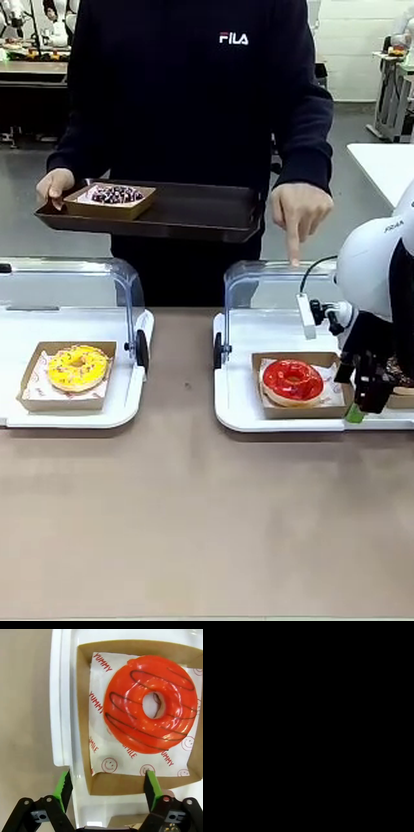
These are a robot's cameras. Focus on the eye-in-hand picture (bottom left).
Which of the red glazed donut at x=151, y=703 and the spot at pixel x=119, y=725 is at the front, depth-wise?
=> the spot at pixel x=119, y=725
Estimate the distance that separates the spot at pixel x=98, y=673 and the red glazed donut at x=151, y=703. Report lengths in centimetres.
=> about 6.4cm
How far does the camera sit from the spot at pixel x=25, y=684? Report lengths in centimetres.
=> about 16.1cm
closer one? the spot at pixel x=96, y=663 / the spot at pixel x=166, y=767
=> the spot at pixel x=96, y=663
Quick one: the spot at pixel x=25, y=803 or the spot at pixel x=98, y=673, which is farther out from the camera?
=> the spot at pixel x=98, y=673
